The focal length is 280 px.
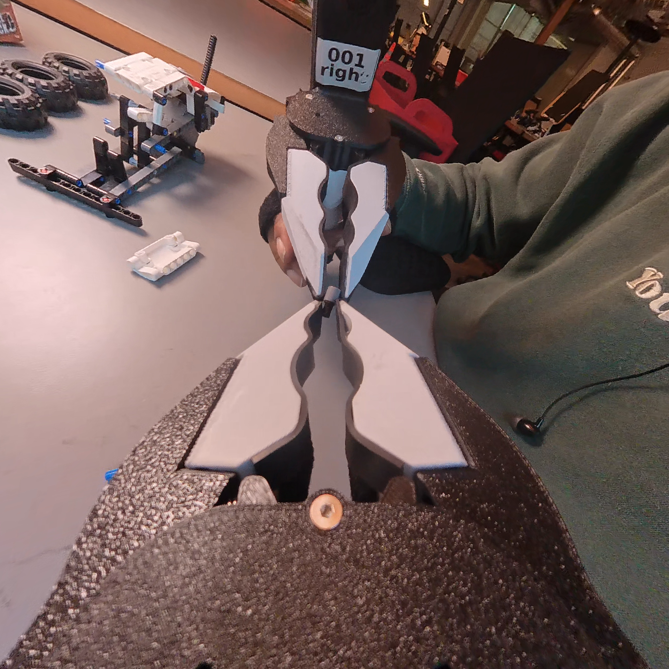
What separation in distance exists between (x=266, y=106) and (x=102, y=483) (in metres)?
0.601

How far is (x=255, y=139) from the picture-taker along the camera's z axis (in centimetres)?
45.0

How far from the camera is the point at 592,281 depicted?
21.7 cm

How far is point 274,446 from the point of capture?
0.068 metres

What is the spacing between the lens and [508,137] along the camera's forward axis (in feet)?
9.760

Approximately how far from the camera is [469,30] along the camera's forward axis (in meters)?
4.475

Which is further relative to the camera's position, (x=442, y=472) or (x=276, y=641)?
(x=442, y=472)

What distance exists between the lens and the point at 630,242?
20.8 centimetres

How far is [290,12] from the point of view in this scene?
74.94 inches

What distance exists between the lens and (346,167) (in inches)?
7.85

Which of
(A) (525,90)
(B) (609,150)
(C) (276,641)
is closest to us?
(C) (276,641)

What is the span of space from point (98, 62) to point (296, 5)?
117.12 inches

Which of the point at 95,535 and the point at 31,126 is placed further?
the point at 31,126

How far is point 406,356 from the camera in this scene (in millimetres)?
98

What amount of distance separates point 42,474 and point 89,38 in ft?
2.079

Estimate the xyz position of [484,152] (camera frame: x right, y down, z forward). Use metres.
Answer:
(1.488, -1.803, 2.785)

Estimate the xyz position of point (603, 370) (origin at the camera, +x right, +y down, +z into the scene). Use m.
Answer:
(0.180, 0.024, 0.187)

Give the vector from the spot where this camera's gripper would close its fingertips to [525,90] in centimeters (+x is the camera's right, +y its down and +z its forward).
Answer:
(54.9, -68.6, 65.3)

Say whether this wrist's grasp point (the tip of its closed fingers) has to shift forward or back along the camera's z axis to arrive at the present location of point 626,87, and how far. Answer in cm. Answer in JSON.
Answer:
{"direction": "forward", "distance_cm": 10.2}

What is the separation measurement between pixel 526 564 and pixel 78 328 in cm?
24.4

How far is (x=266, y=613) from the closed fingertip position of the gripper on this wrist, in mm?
125

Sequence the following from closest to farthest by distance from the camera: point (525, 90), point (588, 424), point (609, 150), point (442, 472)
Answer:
1. point (442, 472)
2. point (588, 424)
3. point (609, 150)
4. point (525, 90)

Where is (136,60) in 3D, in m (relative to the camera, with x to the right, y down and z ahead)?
(-0.178, -0.245, 0.251)

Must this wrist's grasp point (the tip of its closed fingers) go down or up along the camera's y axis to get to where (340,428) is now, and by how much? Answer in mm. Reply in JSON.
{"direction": "down", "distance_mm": 86}

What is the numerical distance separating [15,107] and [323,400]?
373 mm

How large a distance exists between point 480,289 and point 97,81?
50.4 centimetres

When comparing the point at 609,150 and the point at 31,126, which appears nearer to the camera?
the point at 609,150
